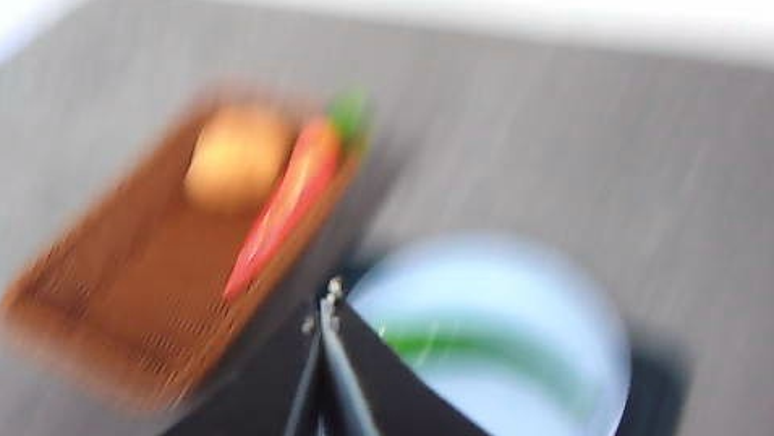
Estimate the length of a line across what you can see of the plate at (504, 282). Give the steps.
Physical span ≈ 21.0 cm
Opposite edges: (404, 248), (619, 420)
Span in pixels = sqrt((619 - 404)^2 + (420 - 248)^2) = 275 px
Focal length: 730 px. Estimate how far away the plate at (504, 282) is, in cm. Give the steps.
Distance = focal length * physical span / span in pixels = 730 * 21.0 / 275 = 55.7 cm
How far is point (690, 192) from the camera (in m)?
0.602
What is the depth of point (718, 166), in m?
0.618
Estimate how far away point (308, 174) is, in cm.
60.0
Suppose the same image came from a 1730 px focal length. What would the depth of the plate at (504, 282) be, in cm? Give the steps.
Distance = focal length * physical span / span in pixels = 1730 * 21.0 / 275 = 132.1 cm
